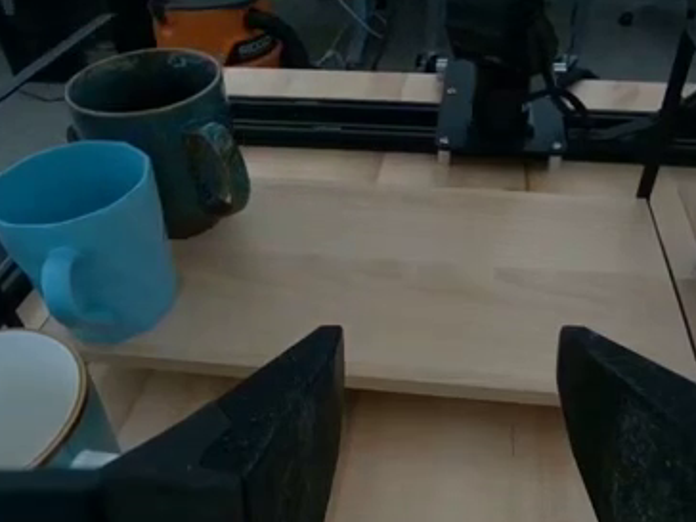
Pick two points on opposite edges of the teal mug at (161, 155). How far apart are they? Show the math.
Actual size ≈ 13.3 cm
Edge pixels: (136, 52), (181, 238)
Size in pixels = sqrt((181 - 136)^2 + (238 - 52)^2) = 191 px
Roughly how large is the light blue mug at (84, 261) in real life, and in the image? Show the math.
Actual size ≈ 12.0 cm
Edge pixels: (58, 148), (104, 344)
Size in pixels = sqrt((104 - 58)^2 + (344 - 148)^2) = 201 px
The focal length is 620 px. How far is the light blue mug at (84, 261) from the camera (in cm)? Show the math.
Depth = focal length * actual size / size in pixels = 620 * 12.0 / 201 = 37.0 cm
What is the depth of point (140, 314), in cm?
37.4
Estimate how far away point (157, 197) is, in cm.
37.0
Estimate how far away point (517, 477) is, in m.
0.355
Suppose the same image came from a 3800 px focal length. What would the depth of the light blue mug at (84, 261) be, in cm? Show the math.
Depth = focal length * actual size / size in pixels = 3800 * 12.0 / 201 = 226.9 cm
